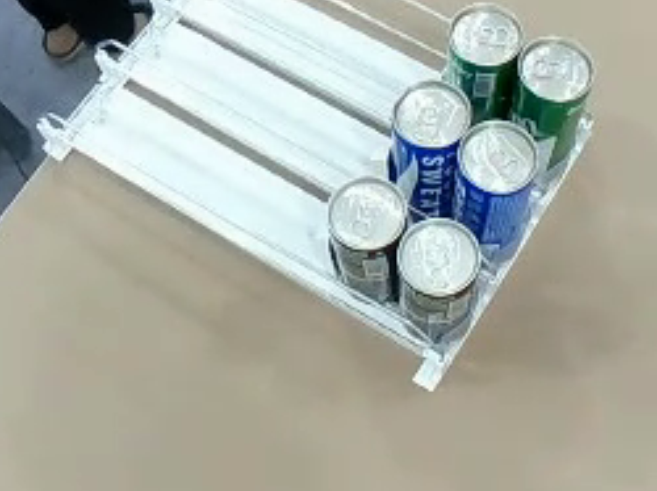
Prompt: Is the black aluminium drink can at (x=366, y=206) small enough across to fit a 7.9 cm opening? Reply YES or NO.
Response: YES

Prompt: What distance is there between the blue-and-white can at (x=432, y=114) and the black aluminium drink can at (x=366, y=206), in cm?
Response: 7.3

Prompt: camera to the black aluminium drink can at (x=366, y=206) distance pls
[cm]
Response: 60.2

